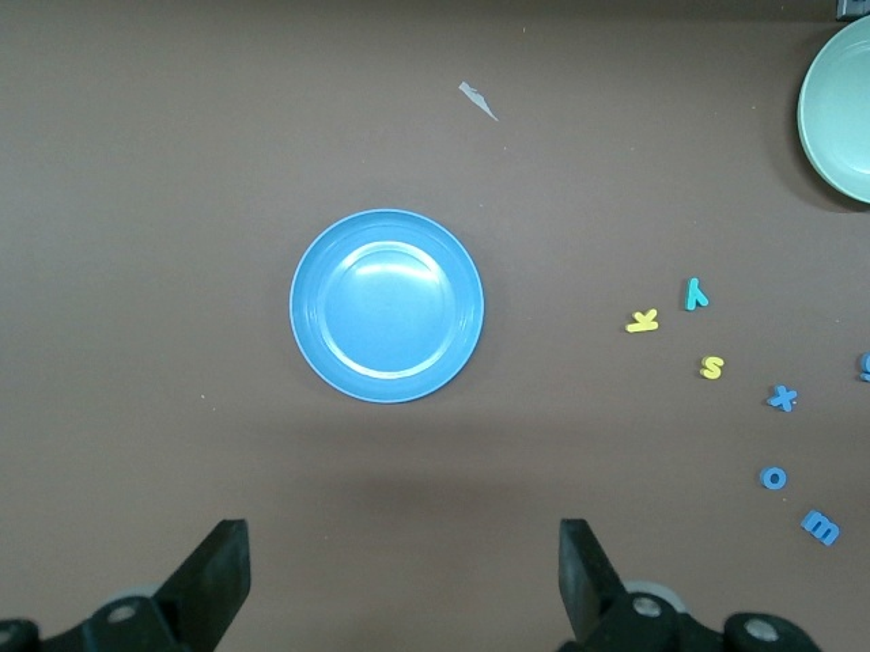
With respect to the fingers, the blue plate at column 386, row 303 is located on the left.
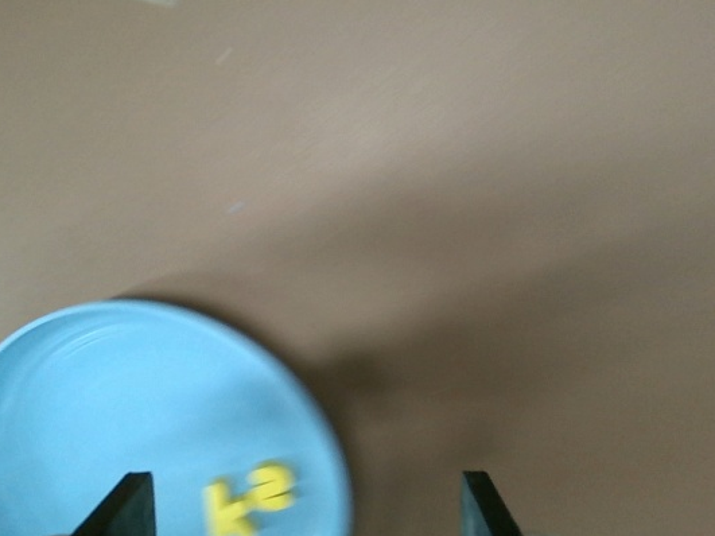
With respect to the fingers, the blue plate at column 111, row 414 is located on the left.
